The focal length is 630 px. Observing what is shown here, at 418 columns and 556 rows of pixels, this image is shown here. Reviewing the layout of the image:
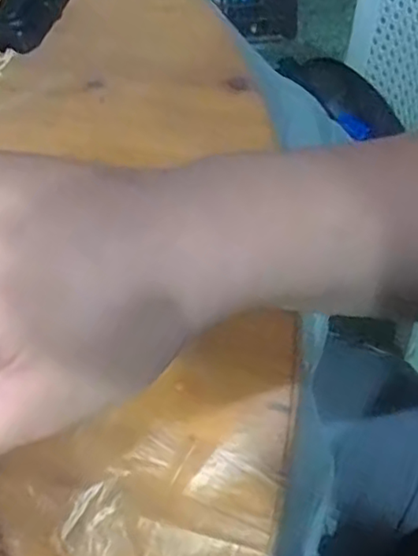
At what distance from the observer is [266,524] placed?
0.335m

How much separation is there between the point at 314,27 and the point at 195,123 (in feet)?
3.695

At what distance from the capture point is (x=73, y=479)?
13.62 inches

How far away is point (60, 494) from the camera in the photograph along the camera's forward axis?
34.4 cm

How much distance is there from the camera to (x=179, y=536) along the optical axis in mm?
331

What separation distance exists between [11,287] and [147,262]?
4.2cm

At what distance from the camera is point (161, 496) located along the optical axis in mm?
340

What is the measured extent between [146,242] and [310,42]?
146.5 centimetres

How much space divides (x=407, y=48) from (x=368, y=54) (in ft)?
0.207

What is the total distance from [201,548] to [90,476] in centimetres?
6.9

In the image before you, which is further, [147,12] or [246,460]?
[147,12]

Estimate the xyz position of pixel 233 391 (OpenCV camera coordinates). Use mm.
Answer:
(14, 66, 373)

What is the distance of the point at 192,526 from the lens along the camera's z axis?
0.333 metres

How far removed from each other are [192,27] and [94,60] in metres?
0.090

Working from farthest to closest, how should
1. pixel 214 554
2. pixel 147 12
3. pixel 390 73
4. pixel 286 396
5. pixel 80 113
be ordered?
pixel 390 73 → pixel 147 12 → pixel 80 113 → pixel 286 396 → pixel 214 554

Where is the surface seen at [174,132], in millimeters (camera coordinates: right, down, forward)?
(-27, -112, 479)

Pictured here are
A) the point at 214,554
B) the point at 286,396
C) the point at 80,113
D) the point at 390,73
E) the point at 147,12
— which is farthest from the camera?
the point at 390,73

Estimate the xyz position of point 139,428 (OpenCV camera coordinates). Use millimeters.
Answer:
(-38, 83, 360)

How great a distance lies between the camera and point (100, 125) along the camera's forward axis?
48.4 centimetres

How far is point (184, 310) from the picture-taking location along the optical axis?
19.5cm

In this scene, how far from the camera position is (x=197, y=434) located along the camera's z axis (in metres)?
0.359
